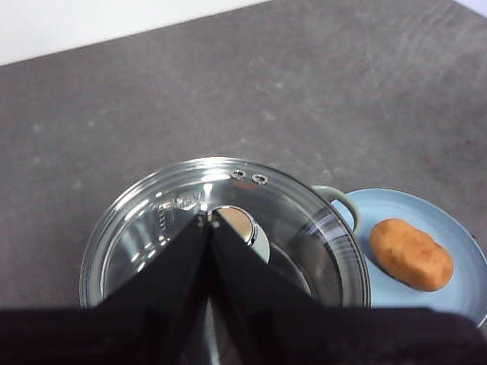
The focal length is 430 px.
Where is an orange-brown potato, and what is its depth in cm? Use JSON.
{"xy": [412, 253], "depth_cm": 46.9}
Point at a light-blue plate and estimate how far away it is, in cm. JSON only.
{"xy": [465, 253], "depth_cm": 51.9}
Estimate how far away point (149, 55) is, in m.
0.828
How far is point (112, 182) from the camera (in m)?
0.605
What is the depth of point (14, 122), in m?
0.690
